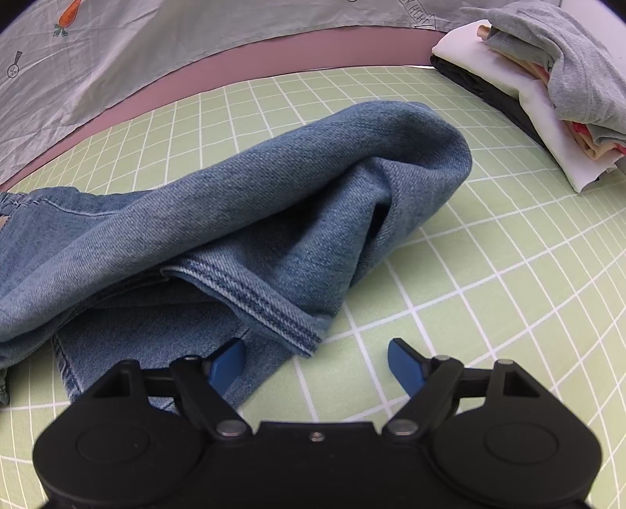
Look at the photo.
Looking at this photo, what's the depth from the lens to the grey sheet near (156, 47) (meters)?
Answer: 0.281 m
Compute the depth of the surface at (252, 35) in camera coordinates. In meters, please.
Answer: 0.327 m
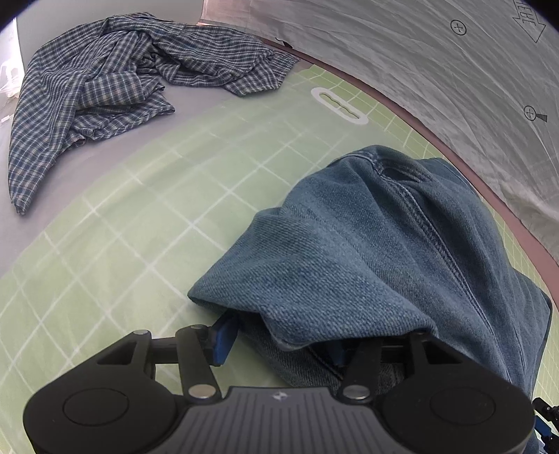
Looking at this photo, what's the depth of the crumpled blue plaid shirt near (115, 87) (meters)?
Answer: 0.196 m
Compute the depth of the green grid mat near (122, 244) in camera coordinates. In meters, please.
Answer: 0.172 m
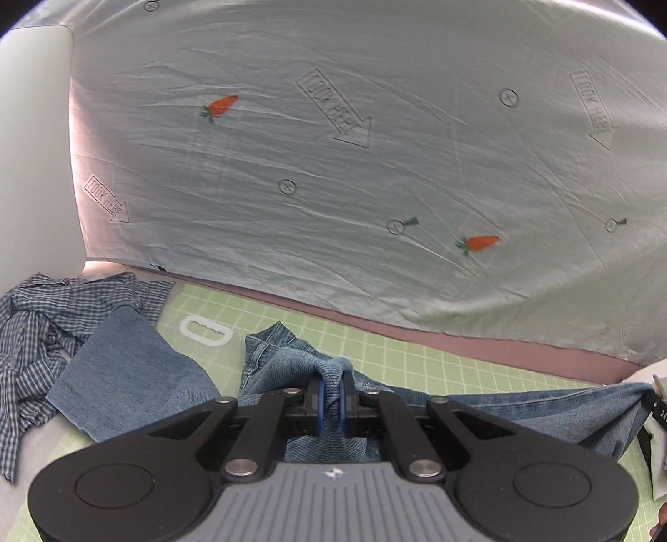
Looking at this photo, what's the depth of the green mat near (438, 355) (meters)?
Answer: 0.562 m
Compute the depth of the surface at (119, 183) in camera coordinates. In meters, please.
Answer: 0.496 m
